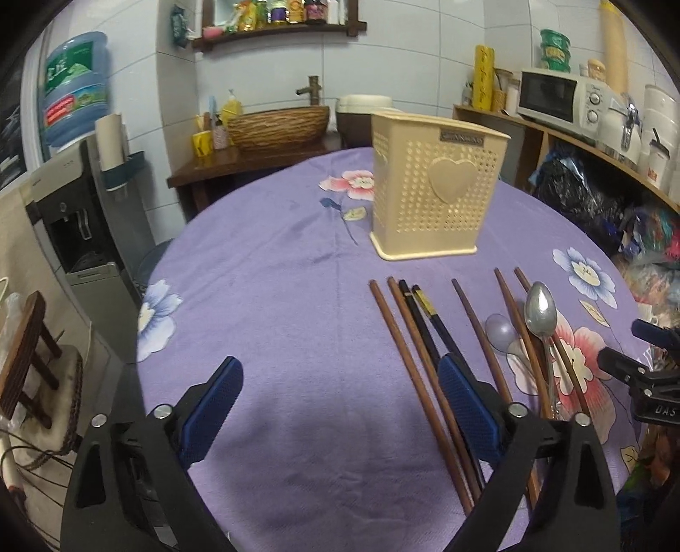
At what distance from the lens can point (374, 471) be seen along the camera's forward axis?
0.421ft

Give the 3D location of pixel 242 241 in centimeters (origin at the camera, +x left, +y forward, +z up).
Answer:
(12.8, 31.8, 5.7)

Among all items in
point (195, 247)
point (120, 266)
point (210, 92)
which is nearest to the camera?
point (195, 247)

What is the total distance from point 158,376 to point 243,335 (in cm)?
8.7

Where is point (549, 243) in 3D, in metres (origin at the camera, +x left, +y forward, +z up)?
(-0.350, 0.330, 0.071)

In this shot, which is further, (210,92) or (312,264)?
(210,92)

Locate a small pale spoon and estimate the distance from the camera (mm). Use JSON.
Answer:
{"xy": [502, 329], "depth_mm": 194}

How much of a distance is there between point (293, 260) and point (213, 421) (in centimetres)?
22.4

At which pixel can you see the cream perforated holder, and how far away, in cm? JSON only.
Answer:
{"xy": [433, 191], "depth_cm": 23.6}

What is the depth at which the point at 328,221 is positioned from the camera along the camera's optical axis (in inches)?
13.86

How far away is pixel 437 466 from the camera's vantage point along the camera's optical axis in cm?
12.7

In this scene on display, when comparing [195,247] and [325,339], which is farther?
[195,247]

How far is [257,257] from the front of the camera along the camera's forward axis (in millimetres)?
290

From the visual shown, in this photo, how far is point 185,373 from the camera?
0.573 feet

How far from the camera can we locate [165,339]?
0.198 meters

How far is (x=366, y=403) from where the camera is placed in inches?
6.47

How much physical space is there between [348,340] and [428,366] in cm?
6.6

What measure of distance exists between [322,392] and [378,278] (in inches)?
5.20

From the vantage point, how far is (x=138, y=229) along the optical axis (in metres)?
0.734

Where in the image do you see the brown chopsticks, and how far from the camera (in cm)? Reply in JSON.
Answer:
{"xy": [407, 364], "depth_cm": 18.5}

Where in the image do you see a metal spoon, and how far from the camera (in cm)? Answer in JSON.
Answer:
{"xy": [541, 312], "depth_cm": 18.1}
